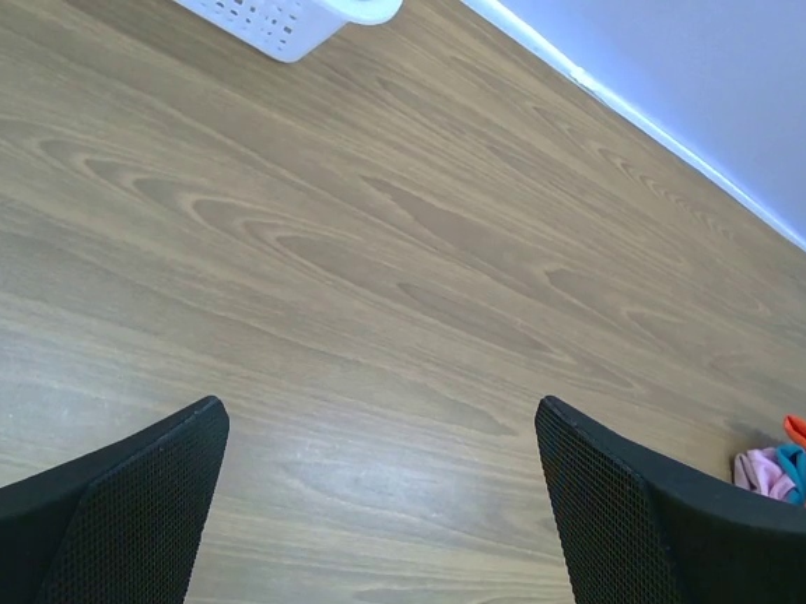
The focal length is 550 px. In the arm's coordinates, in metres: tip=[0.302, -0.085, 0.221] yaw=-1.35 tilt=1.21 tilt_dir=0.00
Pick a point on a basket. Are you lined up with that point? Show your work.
Basket: at (283, 28)
Going straight down, the gripper lands at: (214, 458)
Gap right in the image ≈ 0.006 m
Gap up in the image ≈ 0.270 m
Image right, in the arm's axes = (cos(yaw), sin(yaw)) = (cos(-1.35), sin(-1.35)) = (0.219, -0.976)
Image up, in the arm's axes = (-sin(yaw), cos(yaw)) = (0.976, 0.219)
Move = gap right · image right + gap up · image up = 0.006 · (0.219, -0.976) + 0.270 · (0.976, 0.219) = (0.265, 0.053) m
New position = tip + move = (0.302, -0.085) + (0.265, 0.053) = (0.567, -0.032) m
Distance to move = √(0.265² + 0.053²) = 0.270 m
Lined up (within 0.02 m)? 0.270 ≥ 0.02, so no
